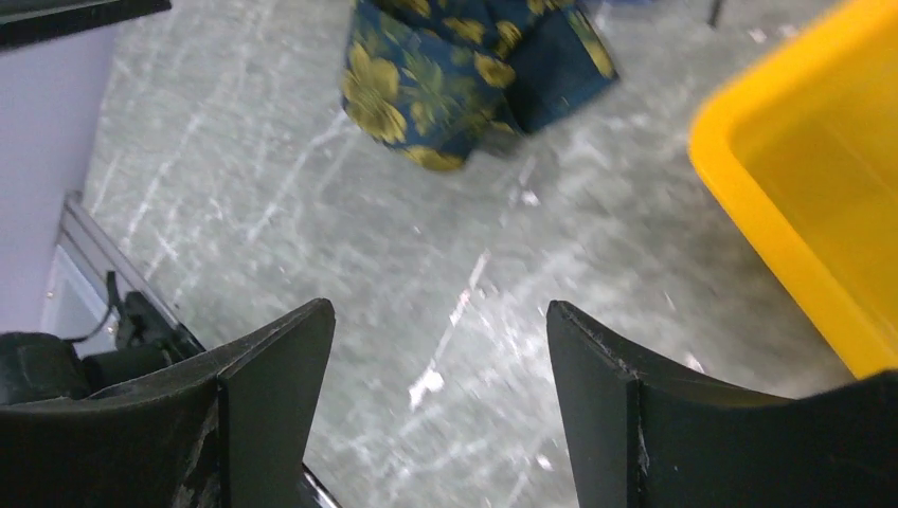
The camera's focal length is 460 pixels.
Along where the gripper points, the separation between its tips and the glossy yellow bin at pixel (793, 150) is 69 millimeters.
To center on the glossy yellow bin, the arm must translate right.
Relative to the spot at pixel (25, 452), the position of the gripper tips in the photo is higher.
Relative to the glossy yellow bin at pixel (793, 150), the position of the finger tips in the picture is lower.
